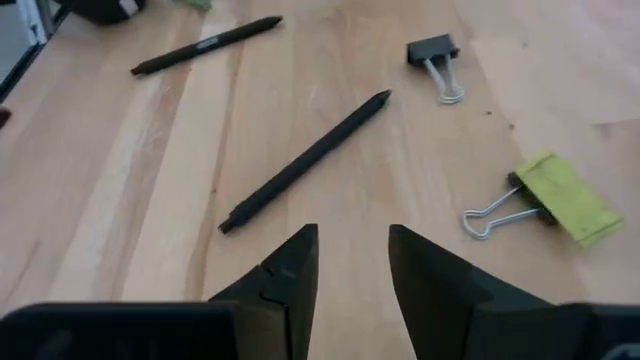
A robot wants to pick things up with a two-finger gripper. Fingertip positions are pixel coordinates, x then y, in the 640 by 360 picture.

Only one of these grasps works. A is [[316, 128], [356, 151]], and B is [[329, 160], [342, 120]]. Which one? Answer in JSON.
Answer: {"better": "A", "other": "slips"}

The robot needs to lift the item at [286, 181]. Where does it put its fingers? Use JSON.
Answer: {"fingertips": [[293, 147], [333, 168]]}

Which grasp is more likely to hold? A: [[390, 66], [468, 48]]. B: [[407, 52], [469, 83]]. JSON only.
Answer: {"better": "A", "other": "slips"}

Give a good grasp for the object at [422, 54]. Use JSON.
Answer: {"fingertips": [[401, 77], [471, 56]]}

